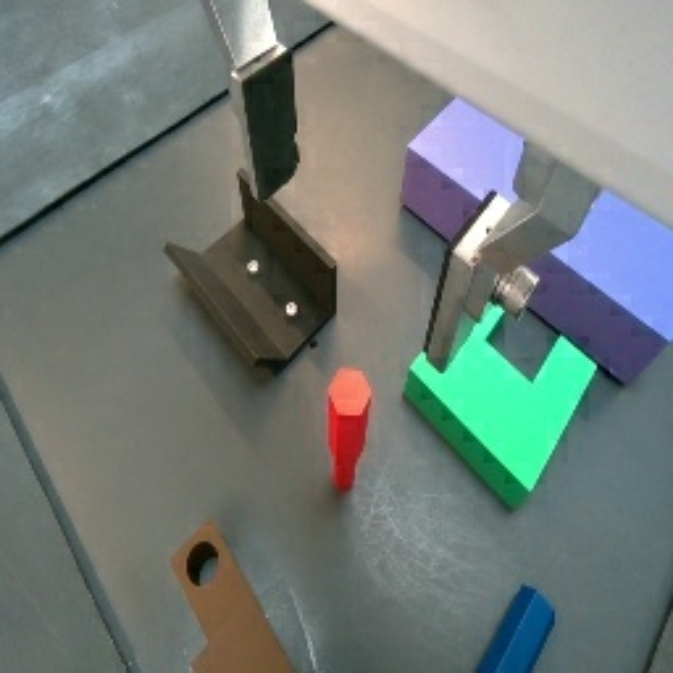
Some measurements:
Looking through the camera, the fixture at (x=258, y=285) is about 36.2cm away.
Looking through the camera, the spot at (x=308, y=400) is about 32.2cm away.
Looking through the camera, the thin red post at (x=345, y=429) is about 21.8cm away.
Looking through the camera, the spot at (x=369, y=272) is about 37.7cm away.
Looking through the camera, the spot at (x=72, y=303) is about 36.1cm away.
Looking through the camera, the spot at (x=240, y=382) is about 32.8cm away.
